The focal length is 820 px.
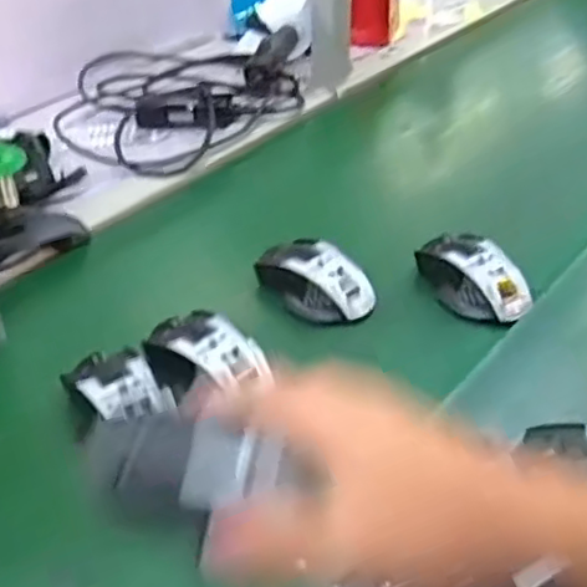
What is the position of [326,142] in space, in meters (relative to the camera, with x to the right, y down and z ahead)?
(0.052, -0.240, 1.288)

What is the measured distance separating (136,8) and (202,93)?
0.874ft

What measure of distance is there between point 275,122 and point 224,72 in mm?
129

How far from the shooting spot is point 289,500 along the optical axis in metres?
0.337

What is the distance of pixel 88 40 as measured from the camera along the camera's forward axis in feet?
3.709

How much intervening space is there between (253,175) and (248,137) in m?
0.231

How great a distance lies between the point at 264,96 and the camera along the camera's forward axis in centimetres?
105.1

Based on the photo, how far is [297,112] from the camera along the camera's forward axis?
1.058 m

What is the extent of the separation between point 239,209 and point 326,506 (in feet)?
3.100

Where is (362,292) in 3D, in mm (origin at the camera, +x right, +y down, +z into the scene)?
(61, -1, 728)

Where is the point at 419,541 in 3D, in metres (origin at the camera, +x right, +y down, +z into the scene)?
(0.049, 0.097, 0.325)

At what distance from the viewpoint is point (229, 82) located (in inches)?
42.30

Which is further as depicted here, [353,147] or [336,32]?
[353,147]

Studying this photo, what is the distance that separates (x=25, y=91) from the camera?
106.9cm

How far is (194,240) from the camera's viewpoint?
1222 mm

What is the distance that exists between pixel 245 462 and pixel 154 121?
74.5 cm

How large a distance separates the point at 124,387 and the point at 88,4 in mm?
713

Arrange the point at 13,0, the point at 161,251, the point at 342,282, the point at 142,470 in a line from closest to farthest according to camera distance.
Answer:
the point at 142,470
the point at 342,282
the point at 13,0
the point at 161,251

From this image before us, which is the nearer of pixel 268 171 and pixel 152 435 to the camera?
pixel 152 435

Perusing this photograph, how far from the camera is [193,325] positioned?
660 mm

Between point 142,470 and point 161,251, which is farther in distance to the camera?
point 161,251

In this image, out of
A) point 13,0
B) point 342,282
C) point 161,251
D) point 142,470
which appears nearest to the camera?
point 142,470

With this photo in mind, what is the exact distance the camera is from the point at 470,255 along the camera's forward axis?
0.730 metres
